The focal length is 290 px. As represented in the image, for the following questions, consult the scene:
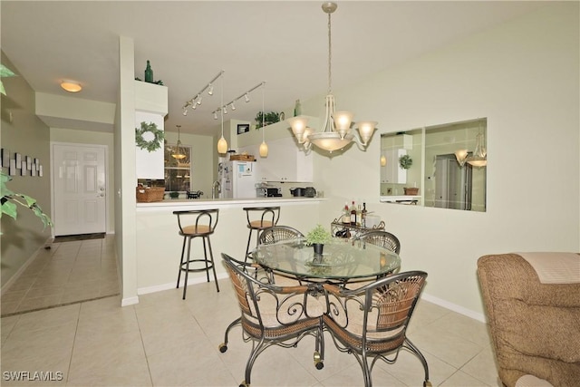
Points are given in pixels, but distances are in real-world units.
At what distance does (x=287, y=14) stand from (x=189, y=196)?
4372 millimetres

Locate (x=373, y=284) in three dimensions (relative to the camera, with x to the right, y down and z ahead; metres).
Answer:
(0.47, 0.50, 1.59)

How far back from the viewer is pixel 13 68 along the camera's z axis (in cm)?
372

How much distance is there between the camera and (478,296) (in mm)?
2863

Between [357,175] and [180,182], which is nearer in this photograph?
[357,175]

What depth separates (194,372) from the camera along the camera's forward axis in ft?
6.68

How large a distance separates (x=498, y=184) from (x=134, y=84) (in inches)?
151

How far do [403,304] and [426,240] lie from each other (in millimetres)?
1913

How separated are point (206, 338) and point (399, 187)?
111 inches

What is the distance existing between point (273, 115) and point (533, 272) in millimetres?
4874

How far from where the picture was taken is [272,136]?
539 centimetres

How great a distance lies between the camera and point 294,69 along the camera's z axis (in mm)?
3818

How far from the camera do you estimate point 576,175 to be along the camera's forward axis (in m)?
2.26

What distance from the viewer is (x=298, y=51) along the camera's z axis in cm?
329

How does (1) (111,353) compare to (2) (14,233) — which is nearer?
(1) (111,353)

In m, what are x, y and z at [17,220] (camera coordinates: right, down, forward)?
(-3.66, 0.37, 3.84)

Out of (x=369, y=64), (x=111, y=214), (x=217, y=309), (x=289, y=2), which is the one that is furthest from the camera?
(x=111, y=214)

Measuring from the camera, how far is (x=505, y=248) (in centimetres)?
268

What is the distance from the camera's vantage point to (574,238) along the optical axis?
7.52ft

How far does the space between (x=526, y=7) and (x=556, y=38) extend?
1.20ft

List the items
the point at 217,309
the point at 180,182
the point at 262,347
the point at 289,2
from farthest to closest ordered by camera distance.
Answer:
the point at 180,182
the point at 217,309
the point at 289,2
the point at 262,347

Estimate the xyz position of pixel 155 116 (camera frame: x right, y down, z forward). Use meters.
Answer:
(-1.61, -0.92, 3.41)
